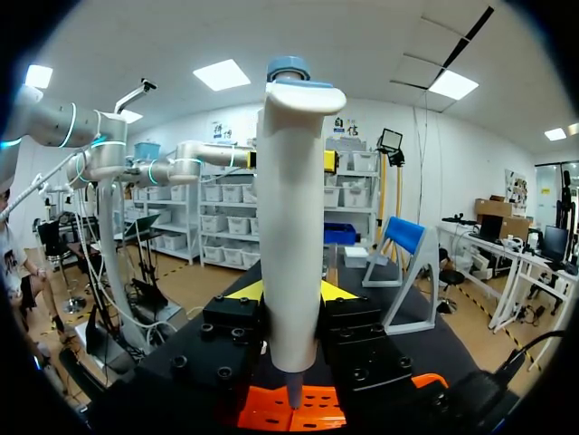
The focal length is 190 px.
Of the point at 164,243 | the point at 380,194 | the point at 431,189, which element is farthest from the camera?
the point at 164,243

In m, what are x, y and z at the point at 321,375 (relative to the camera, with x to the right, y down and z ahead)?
(0.053, 0.307, 0.259)

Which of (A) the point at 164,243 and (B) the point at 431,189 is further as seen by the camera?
(A) the point at 164,243

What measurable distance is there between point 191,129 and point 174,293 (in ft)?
9.433

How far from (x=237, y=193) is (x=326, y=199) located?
1.115 meters

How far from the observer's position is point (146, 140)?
3290 mm

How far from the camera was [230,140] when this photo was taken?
2.879 meters

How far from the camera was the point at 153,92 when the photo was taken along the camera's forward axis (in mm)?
1920

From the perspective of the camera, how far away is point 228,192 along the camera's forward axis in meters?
2.391

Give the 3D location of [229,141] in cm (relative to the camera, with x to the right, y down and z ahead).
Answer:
(-105.9, -116.3, 288.2)

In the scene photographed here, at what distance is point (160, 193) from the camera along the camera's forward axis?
278.4 cm

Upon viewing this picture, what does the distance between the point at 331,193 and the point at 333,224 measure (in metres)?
0.721

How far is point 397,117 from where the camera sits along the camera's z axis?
2378 millimetres

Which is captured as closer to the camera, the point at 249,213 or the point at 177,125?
the point at 249,213

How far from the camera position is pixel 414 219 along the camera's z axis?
2.426 metres

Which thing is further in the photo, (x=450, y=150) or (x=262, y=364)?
(x=450, y=150)

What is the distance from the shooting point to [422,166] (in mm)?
2375

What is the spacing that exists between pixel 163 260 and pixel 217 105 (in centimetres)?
280.6

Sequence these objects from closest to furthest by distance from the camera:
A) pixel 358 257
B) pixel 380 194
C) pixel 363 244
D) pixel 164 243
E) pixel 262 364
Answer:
pixel 262 364, pixel 358 257, pixel 380 194, pixel 363 244, pixel 164 243

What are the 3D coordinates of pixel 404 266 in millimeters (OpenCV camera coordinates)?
(1583, 774, 2306)

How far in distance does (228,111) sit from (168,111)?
4.166 ft

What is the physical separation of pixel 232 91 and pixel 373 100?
217.0 cm

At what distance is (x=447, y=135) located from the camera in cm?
222.4
